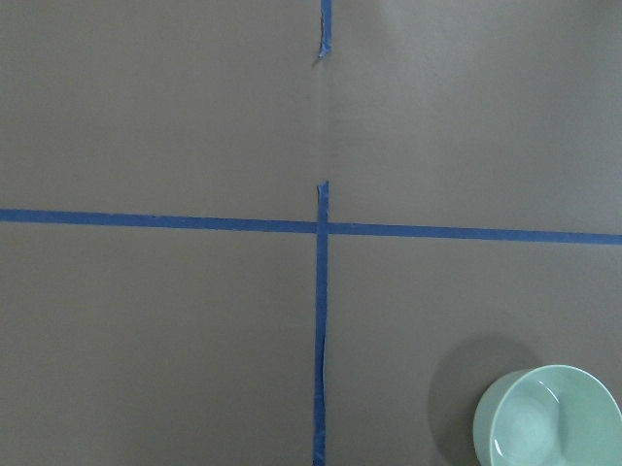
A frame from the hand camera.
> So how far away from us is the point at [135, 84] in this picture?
Close to 366 millimetres.
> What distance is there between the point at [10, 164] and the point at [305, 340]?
roughly 262 millimetres
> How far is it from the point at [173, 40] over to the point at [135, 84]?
Approximately 51 millimetres.
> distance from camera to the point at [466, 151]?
413 millimetres from the camera.
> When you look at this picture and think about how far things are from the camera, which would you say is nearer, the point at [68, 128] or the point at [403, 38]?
The point at [68, 128] is closest.
